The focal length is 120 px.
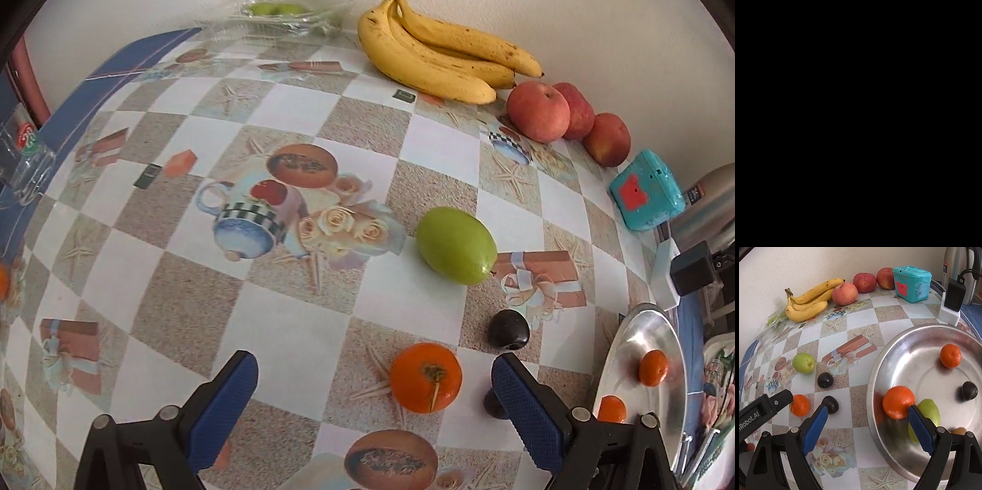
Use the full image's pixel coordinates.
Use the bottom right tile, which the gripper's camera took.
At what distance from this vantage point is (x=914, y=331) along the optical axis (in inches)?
5.95

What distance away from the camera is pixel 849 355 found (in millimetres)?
199

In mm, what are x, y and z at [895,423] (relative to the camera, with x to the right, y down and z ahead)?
(45, 69, 128)

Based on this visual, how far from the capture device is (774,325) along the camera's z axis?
0.305 meters

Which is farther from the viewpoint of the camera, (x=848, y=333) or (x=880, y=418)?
(x=848, y=333)

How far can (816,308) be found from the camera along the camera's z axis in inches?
11.00

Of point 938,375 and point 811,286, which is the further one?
point 811,286

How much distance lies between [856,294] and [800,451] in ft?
1.079

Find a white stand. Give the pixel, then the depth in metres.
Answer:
(949, 316), 0.170 metres

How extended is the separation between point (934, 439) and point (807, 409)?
0.174 meters

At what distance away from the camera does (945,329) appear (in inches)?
5.63

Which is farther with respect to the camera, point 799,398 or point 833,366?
point 833,366

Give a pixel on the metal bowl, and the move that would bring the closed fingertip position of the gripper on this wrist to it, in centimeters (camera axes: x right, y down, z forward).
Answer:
(904,336), offset (5.5, -9.0, 2.5)

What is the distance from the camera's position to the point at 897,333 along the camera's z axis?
0.640ft

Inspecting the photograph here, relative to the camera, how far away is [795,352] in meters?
0.249

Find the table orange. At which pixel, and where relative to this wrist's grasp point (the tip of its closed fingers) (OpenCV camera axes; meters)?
(799, 405), offset (-0.102, 0.010, 0.025)

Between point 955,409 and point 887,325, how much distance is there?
0.620ft

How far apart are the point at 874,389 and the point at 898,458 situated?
85 mm

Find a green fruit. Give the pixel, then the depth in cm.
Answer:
(929,411), 10.0 cm

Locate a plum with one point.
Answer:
(969,391)

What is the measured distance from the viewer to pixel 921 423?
0.075m

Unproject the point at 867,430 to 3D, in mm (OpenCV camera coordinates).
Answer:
(9, 82, 137)
